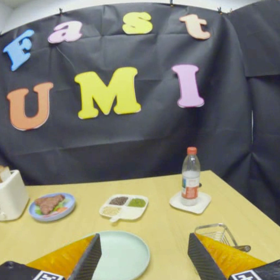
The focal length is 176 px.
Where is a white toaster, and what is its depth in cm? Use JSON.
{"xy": [6, 196], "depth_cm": 45.3}
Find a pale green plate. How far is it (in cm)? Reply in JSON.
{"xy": [122, 258], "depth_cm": 36.2}
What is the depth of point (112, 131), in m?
0.947
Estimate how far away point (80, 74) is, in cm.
81.4
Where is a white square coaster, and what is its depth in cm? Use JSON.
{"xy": [194, 209], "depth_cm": 56.3}
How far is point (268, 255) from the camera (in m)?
0.288
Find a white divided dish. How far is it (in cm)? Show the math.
Position in the image: (123, 207)
Edge pixels: (99, 210), (147, 205)
Size in pixels = √((147 - 99)² + (210 - 205)²) = 48 px
True size ≈ 17.4 cm
Depth = focal length · true size / size in pixels = 176 · 17.4 / 48 = 63.8 cm
